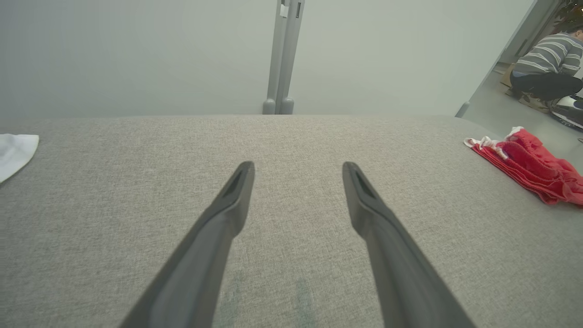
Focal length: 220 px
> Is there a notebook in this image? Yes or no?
no
